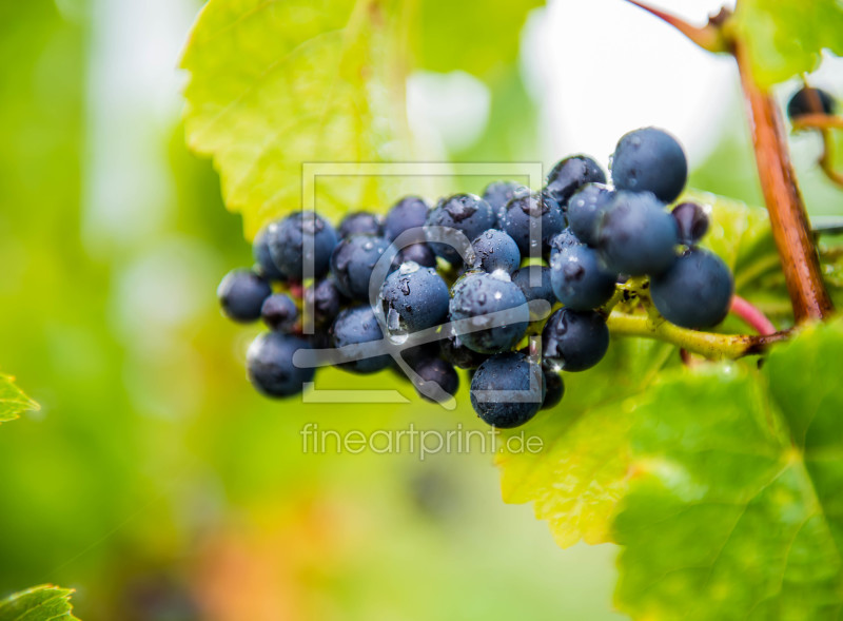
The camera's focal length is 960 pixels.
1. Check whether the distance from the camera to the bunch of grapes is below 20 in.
yes
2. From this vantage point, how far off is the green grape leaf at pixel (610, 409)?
The green grape leaf at pixel (610, 409) appears at a camera distance of 8.0 in.
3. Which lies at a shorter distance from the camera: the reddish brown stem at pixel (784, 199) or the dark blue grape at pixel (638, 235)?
Of the reddish brown stem at pixel (784, 199) and the dark blue grape at pixel (638, 235), the one in front from the camera's view is the dark blue grape.
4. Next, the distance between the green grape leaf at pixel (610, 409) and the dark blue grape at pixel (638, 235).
The actual distance between the green grape leaf at pixel (610, 409) and the dark blue grape at pixel (638, 235) is close to 2.5 in.
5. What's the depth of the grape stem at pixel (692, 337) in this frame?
The scene depth at the grape stem at pixel (692, 337) is 6.5 in.
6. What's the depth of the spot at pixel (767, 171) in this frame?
The spot at pixel (767, 171) lies at roughly 7.2 in from the camera.
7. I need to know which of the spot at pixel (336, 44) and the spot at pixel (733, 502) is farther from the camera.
In terms of distance to the camera, between the spot at pixel (336, 44) and the spot at pixel (733, 502) the larger belongs to the spot at pixel (336, 44).
